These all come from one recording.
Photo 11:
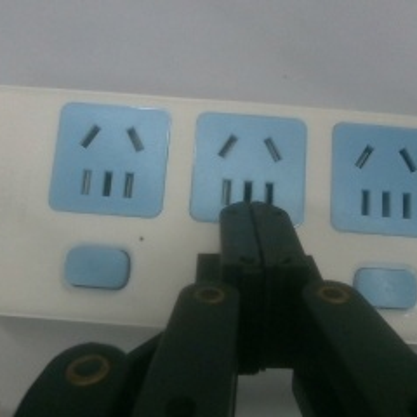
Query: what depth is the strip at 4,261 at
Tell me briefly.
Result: The camera sees the strip at 4,261 at a depth of 0.105 m.
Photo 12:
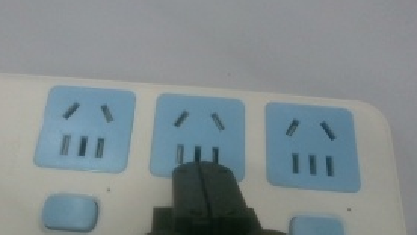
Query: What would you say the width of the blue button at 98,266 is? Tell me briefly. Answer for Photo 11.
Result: The blue button at 98,266 has a width of 0.011 m.
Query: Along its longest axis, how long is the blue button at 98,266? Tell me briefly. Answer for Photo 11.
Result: Tip to tip, the blue button at 98,266 measures about 0.018 m.
